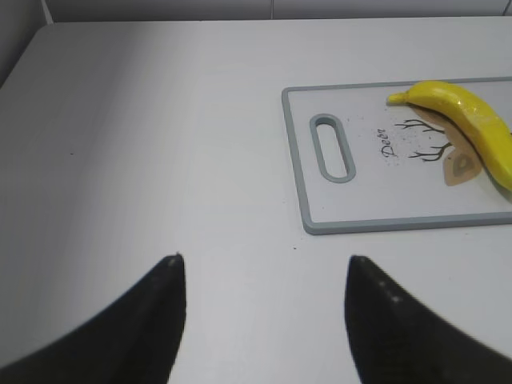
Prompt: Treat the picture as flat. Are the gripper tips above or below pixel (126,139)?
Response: below

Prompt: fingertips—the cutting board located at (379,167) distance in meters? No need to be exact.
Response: 0.35

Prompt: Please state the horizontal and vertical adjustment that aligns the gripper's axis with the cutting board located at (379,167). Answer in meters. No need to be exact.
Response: right 0.13, then down 0.07

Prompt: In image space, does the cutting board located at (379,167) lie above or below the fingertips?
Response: above

